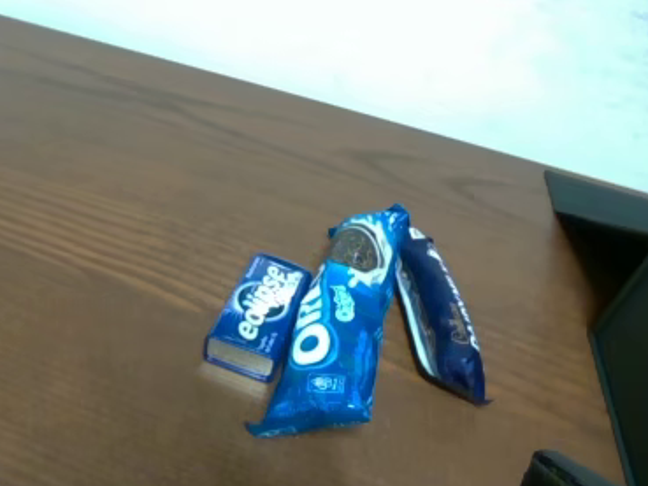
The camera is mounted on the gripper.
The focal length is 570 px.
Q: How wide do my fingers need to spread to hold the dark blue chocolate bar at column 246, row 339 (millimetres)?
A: About 38 mm.
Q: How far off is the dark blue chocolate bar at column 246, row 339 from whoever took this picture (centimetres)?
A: That's 29.2 cm.
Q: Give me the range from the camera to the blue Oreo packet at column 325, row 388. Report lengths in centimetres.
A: 26.4 cm, roughly.
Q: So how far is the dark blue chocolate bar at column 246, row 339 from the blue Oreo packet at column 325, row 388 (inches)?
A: About 2.0 in.
